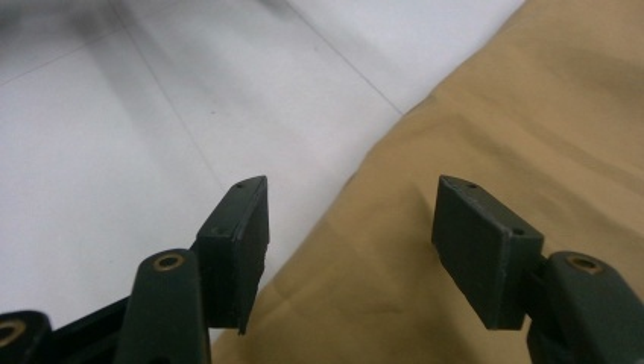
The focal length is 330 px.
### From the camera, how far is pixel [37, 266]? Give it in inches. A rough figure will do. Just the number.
6

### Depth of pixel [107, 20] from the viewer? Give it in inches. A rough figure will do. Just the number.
8

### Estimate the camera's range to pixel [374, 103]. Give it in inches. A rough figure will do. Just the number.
7

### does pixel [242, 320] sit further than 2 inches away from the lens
yes

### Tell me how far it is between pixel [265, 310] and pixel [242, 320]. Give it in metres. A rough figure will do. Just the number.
0.03

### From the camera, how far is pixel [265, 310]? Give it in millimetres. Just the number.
106

